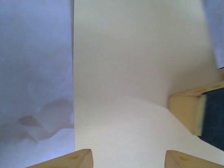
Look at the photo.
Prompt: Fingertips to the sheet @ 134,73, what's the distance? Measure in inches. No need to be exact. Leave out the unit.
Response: 4

